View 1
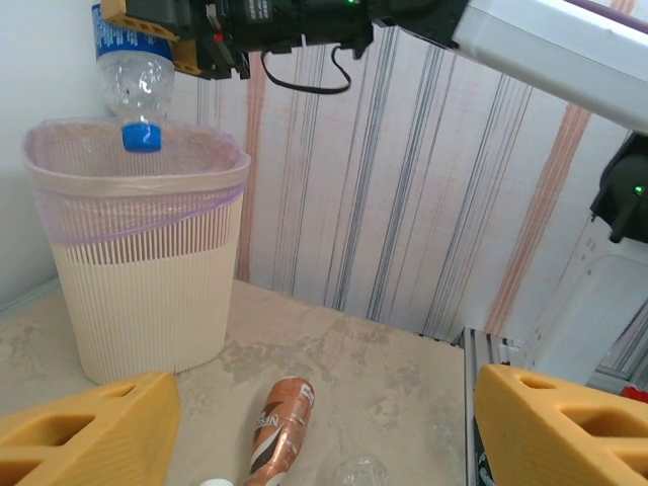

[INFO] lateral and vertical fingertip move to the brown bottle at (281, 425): 4.7 cm to the left and 31.1 cm down.
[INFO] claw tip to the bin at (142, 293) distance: 42.5 cm.
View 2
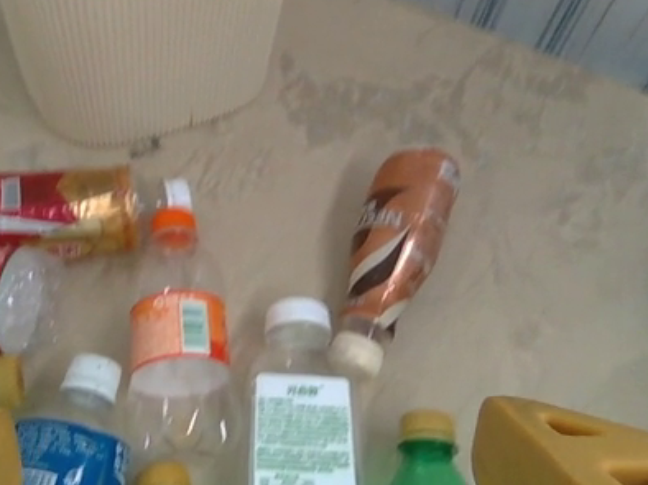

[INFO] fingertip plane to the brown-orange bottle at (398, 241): 28.7 cm.
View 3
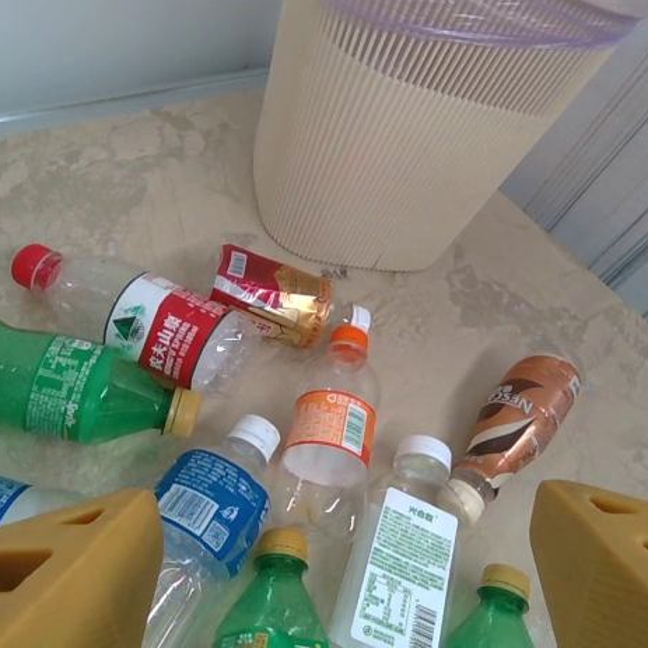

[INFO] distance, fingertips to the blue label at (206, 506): 21.8 cm.
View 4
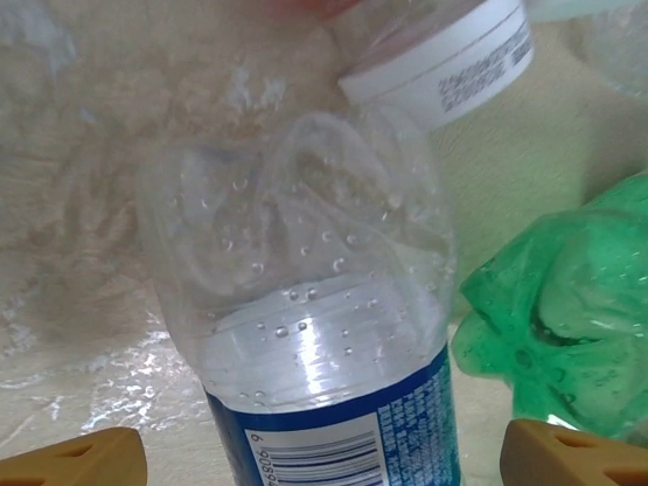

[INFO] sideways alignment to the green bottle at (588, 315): 6.0 cm to the right.
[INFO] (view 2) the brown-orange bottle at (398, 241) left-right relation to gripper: Right.
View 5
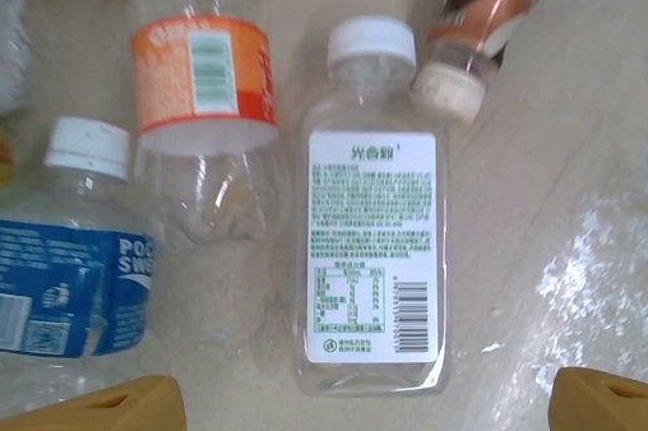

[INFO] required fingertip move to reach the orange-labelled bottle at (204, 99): 5.9 cm to the left, 2.8 cm up and 11.5 cm forward.
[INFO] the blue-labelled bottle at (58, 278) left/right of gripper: Left.
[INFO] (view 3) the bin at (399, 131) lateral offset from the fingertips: 4.2 cm to the right.
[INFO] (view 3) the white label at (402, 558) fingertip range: 26.7 cm.
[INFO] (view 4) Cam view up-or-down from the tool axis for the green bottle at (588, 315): Up.
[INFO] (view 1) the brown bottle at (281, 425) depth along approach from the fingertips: 23.7 cm.
